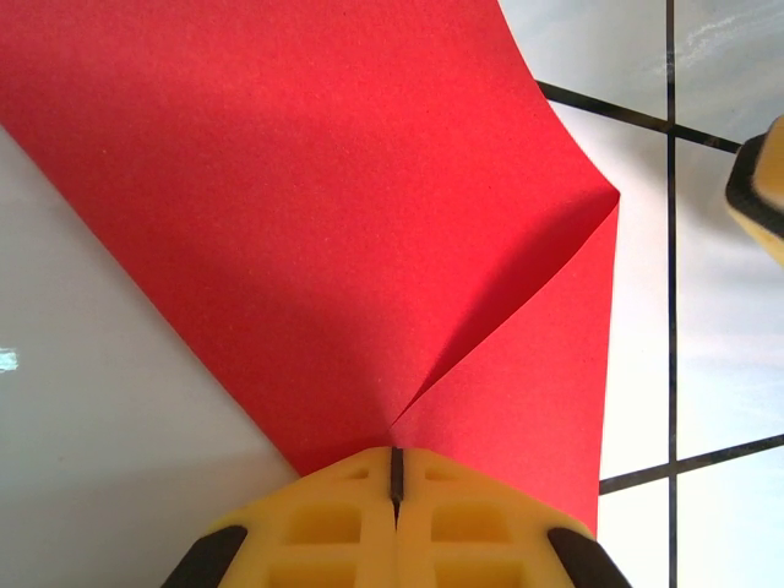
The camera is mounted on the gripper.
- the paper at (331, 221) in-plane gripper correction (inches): left 0, up 2
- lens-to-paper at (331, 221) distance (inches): 4
